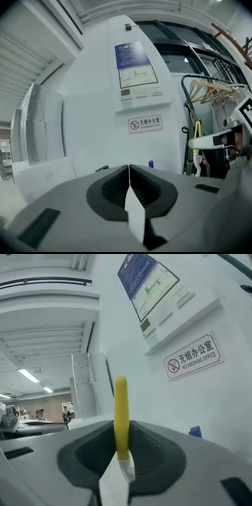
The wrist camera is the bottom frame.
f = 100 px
which one is more distant the spot at [182, 368] or the brush handle at [120, 404]
Answer in a sentence.
Answer: The spot at [182, 368] is the farther one.
From this vantage point, how far off is the spot at [166, 349]? I need it in millimeters. Tell me briefly.
Answer: 447 mm or so.
Checking: how far is the spot at [170, 352] from my camera right now? I need it in millimeters. Tell me briefly.
Answer: Close to 432 mm.
Would you say the spot at [166, 330] is behind the spot at [163, 394], depth-wise, from the camera's view? Write 1 for yes and 0 for no.
Answer: 0
Report the point-to-point distance between the spot at [45, 410] and the brush handle at [120, 404]. I need it in millimeters. Tell me briefly.
Answer: Looks like 6705 mm.
